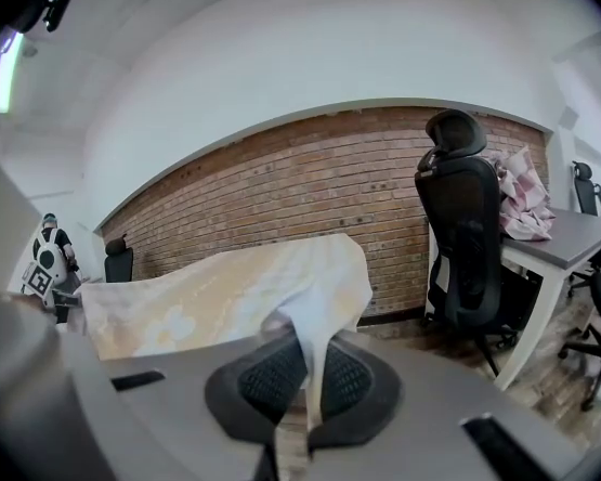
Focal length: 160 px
### Judging from the image, how far is the point at 219,186 from the point at 405,186?
A: 25 inches
B: 13 inches
C: 48 inches
D: 91 inches
C

### Please identify which of the point at 219,186 and the point at 406,124 is nearest the camera.
A: the point at 219,186
B: the point at 406,124
B

### Give the depth of the point at 425,232 relative to the camera.
A: 33 inches
B: 70 inches
C: 16 inches
A

### Where along the depth axis is the point at 405,186, counting from the camera?
A: 32 inches
B: 49 inches
C: 21 inches
A

### The point at 432,343 is how far from the camera?
A: 31 inches
B: 15 inches
A

### Distance of the point at 432,343 relative to the point at 276,146?
A: 217 inches
B: 36 inches
C: 119 inches
D: 65 inches
D

### How far off is the point at 247,116 from whoever took this picture?
A: 62 inches
B: 31 inches
C: 124 inches
D: 15 inches
B

### What depth would a depth sensor at the camera report for the point at 276,146?
A: 26 inches
B: 51 inches
C: 36 inches
C

